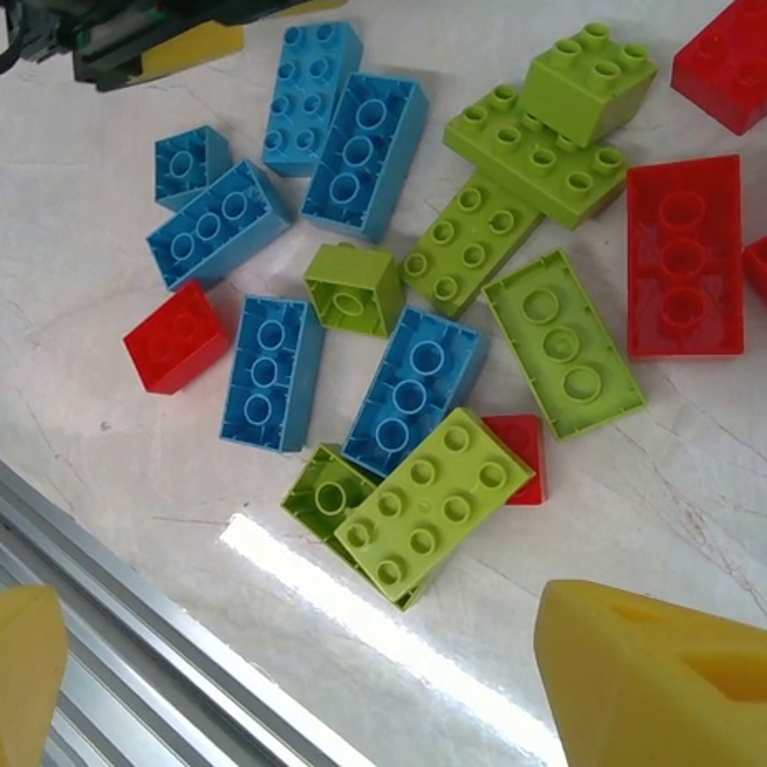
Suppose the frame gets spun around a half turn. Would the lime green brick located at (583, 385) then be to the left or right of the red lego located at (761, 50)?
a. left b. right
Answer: b.
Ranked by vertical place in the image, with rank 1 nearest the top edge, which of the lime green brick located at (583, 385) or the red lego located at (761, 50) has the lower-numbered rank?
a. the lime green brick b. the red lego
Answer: b.
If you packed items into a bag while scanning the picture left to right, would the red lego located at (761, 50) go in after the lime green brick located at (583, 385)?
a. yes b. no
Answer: a.
